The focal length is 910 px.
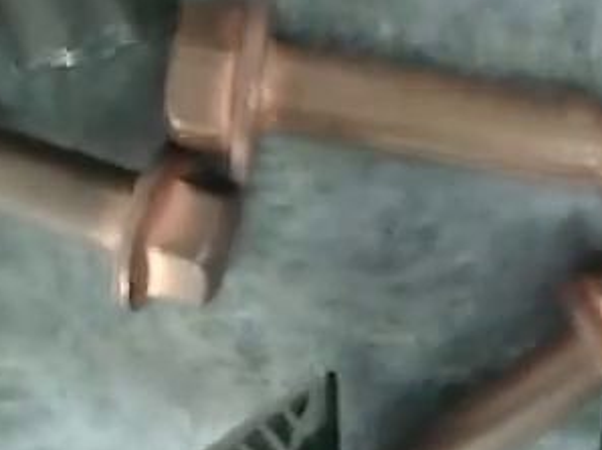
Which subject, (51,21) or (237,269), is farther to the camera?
(237,269)

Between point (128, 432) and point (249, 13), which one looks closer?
point (249, 13)

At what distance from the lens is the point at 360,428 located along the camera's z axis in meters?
0.131

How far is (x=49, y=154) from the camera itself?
11.4 centimetres

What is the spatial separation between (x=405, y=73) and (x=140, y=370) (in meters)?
0.059

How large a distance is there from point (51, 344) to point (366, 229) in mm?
48

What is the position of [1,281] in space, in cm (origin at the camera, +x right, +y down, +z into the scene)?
(-4.0, 0.8, 13.1)

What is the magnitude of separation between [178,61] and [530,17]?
4.0cm

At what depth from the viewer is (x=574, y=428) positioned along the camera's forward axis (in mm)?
124

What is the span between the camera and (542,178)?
10.5cm

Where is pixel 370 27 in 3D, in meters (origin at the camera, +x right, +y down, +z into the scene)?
(0.008, -0.023, 0.109)

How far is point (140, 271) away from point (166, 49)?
27 mm

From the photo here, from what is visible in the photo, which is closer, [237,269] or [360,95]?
[360,95]

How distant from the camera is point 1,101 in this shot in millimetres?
120

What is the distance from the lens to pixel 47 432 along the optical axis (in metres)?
0.140

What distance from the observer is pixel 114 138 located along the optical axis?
0.119 m

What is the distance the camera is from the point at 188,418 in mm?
135

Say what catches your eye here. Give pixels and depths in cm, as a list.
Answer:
- short copper bolt (499, 402): 11.9 cm
